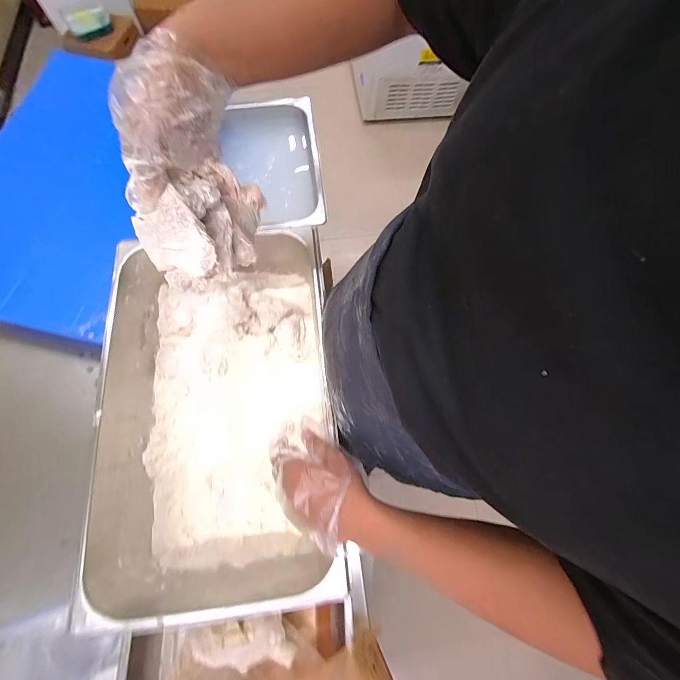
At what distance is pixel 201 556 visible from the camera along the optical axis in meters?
0.472

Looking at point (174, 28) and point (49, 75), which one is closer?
point (174, 28)

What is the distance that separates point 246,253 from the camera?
400mm

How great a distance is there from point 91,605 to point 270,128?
83.1 cm

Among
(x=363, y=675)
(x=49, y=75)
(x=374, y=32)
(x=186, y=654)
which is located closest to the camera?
(x=374, y=32)

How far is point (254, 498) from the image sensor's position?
1.672ft

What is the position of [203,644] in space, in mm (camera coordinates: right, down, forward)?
(-187, 416, 421)

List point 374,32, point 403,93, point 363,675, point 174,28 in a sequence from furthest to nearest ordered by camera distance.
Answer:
1. point 403,93
2. point 363,675
3. point 374,32
4. point 174,28

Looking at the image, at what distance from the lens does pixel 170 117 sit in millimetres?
272

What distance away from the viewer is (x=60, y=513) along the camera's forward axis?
523 millimetres

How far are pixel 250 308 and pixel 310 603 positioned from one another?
0.432m

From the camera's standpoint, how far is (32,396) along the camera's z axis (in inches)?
22.84

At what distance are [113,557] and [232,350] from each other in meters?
0.317

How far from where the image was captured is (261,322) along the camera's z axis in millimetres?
549

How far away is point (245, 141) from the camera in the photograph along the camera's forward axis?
0.646 meters

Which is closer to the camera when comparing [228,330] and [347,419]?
[347,419]

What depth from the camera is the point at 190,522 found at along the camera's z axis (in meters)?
0.499

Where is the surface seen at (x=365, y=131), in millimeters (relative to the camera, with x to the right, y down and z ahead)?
(152, -1262, 1865)

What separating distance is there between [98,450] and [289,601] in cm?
30.9

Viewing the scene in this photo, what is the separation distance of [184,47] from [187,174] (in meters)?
0.102

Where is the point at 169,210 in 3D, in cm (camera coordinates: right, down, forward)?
(-17.3, -13.2, 31.3)

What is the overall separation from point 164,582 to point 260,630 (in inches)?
5.98

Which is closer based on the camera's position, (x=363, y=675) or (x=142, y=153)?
(x=142, y=153)
